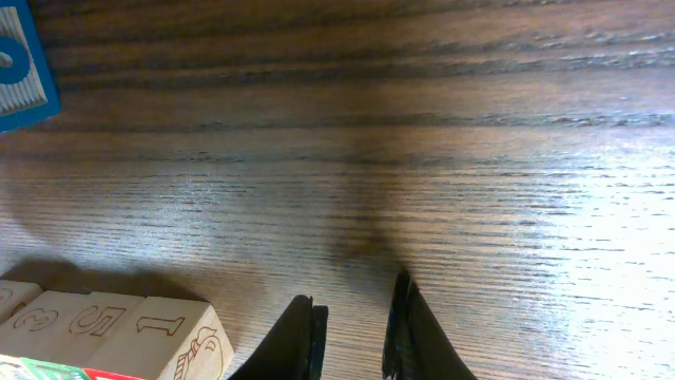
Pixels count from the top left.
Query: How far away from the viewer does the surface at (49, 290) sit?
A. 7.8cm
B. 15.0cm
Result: B
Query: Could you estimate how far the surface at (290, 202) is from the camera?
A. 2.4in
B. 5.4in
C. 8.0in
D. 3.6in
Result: D
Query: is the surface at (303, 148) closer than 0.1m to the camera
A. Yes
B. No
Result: A
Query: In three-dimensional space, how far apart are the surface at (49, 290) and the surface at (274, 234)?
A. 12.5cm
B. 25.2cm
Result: A
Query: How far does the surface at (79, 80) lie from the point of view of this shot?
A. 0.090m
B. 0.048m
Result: A
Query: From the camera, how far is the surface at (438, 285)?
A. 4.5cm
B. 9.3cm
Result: B
